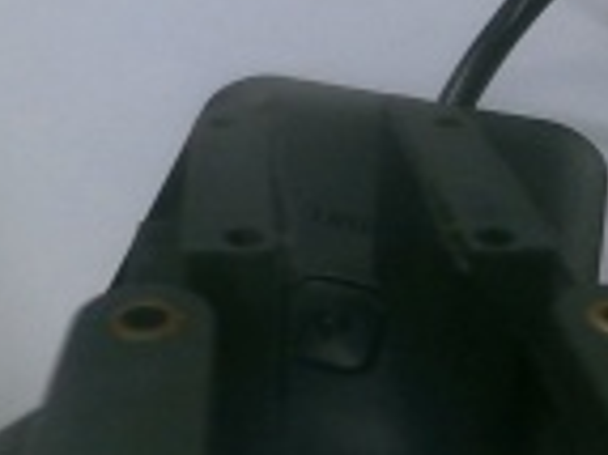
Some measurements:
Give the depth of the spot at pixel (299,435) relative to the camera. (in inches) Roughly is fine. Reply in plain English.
The estimated depth of the spot at pixel (299,435) from the camera is 3 in.
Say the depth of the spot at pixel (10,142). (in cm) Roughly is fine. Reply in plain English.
From the lens, the spot at pixel (10,142) is about 21 cm away.
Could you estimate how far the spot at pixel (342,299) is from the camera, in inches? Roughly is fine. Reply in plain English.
The range from the camera to the spot at pixel (342,299) is 3 in.
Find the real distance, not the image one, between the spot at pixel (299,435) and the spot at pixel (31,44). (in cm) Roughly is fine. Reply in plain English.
From the spot at pixel (299,435) to the spot at pixel (31,44) it is 18 cm.
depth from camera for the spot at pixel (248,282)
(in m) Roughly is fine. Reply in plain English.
The camera sees the spot at pixel (248,282) at a depth of 0.08 m.
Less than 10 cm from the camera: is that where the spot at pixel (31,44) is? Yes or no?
no
